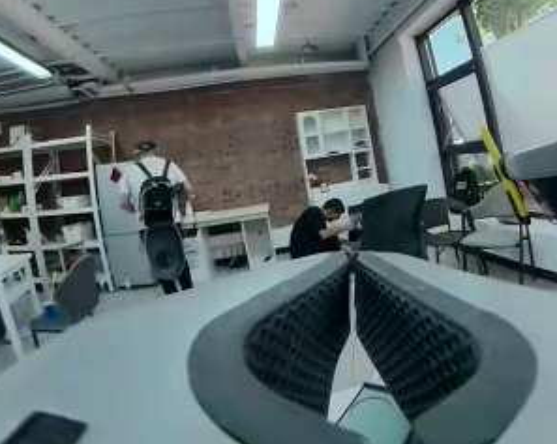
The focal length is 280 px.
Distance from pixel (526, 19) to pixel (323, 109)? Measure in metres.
3.14 m
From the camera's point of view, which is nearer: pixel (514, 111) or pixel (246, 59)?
pixel (514, 111)
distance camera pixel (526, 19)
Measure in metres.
1.42 m
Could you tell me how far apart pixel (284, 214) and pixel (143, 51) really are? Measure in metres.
3.15 m
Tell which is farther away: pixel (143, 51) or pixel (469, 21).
pixel (143, 51)
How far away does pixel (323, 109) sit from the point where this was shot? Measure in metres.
4.17 m
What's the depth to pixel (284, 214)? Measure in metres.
4.55 m
